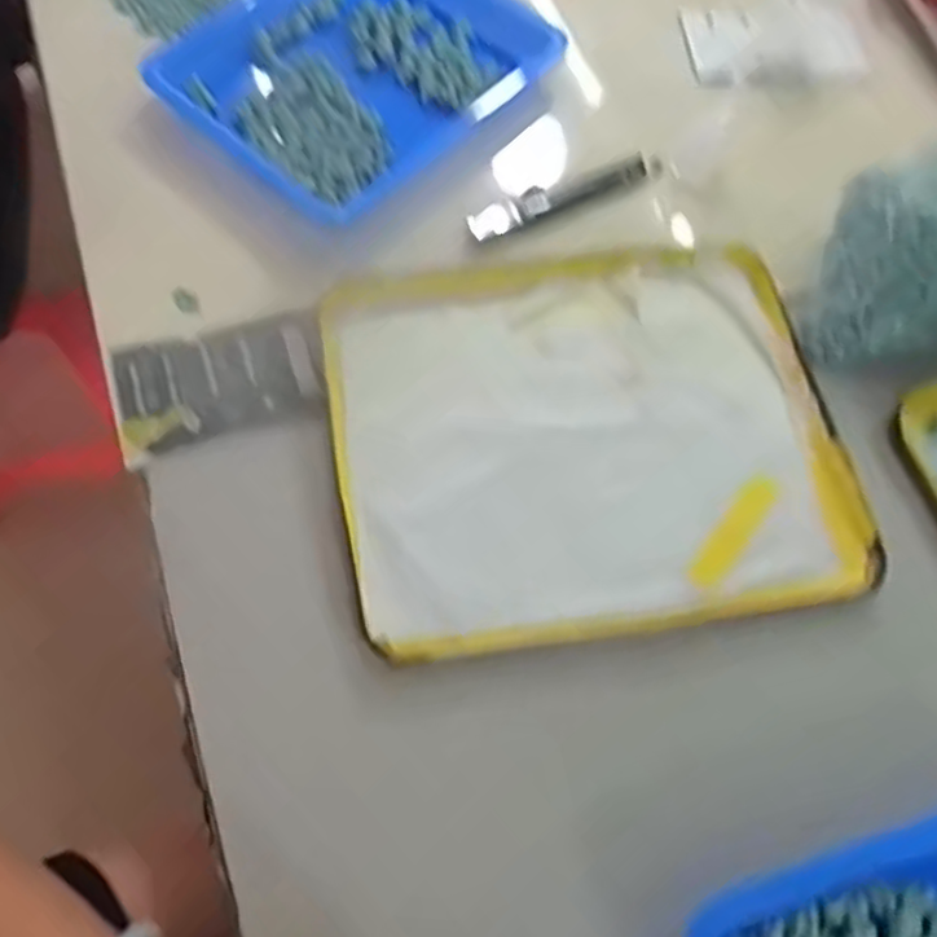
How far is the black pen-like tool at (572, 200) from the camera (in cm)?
49.2
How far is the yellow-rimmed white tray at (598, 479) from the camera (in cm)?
42.2
